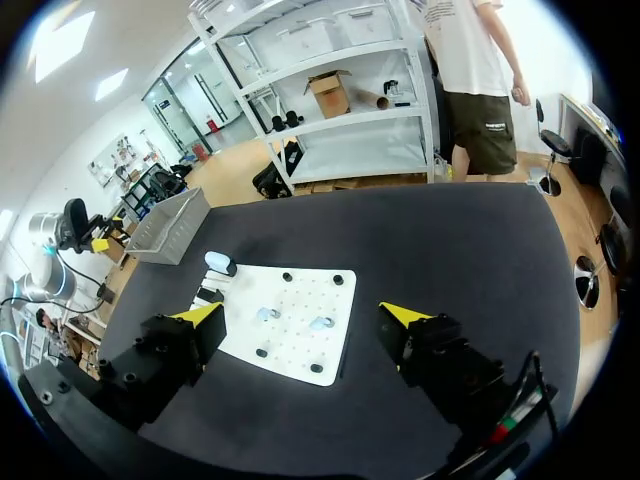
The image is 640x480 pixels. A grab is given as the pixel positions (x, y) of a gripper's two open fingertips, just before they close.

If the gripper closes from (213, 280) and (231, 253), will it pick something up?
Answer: Yes

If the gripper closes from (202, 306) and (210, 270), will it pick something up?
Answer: No

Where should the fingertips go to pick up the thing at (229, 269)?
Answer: [[214, 282], [234, 252]]

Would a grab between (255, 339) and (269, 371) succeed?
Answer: Yes

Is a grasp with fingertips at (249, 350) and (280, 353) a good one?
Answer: Yes

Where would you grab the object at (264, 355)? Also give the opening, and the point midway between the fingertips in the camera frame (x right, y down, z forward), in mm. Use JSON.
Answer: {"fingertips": [[261, 364], [266, 343]], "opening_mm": 32, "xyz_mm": [-59, 163, 248]}

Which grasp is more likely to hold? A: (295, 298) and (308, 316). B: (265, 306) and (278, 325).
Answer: B

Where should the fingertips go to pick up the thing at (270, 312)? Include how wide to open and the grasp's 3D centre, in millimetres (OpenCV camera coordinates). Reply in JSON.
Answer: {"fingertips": [[261, 325], [280, 304]], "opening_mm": 41, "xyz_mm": [-53, 116, 281]}

